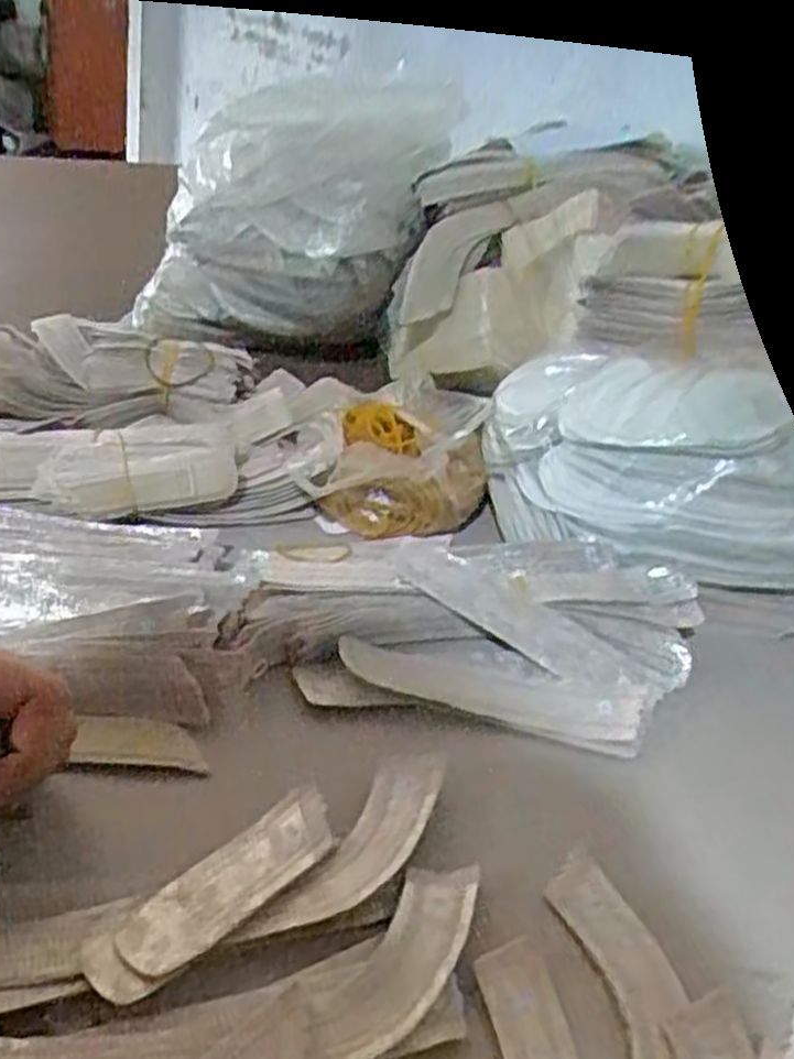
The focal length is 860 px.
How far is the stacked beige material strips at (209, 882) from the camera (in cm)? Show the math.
Opposite edges: (88, 984), (327, 808)
Real span ≈ 10.4 cm
Apparent span = √((327 - 88)² + (984 - 808)²) = 297 px
Depth = focal length · real span / apparent span = 860 · 10.4 / 297 = 30.1 cm
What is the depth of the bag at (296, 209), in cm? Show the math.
Opposite edges: (132, 323), (454, 85)
Real span ≈ 32.8 cm
Apparent span = √((454 - 132)² + (323 - 85)²) = 400 px
Depth = focal length · real span / apparent span = 860 · 32.8 / 400 = 70.5 cm
